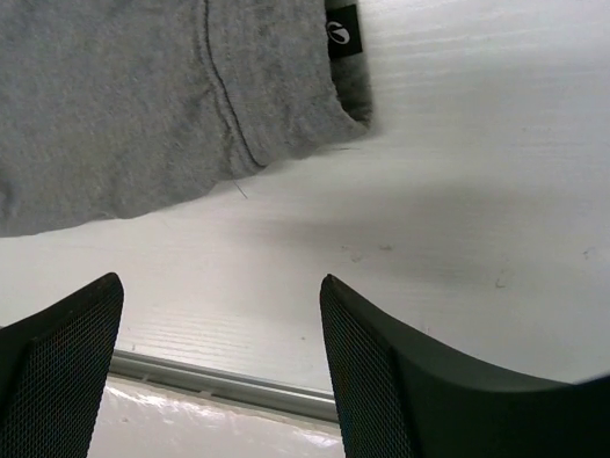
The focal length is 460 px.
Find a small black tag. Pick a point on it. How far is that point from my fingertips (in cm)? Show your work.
Where the fingertips would meet: at (219, 282), depth ≈ 14.9 cm
Small black tag: at (343, 28), depth ≈ 17.0 cm
Forward = object depth - fingertip depth = 17.0 - 14.9 = 2.1 cm
Right of the fingertips ≈ 4.6 cm
Down from the fingertips ≈ -9.3 cm
Total distance = √(forward² + right² + down²) = √(2.1² + 4.6² + (-9.3)²) = 10.6 cm
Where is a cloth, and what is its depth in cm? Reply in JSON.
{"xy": [59, 86], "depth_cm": 23.0}
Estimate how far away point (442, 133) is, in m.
0.178
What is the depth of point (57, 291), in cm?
34.3
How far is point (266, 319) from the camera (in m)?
0.269
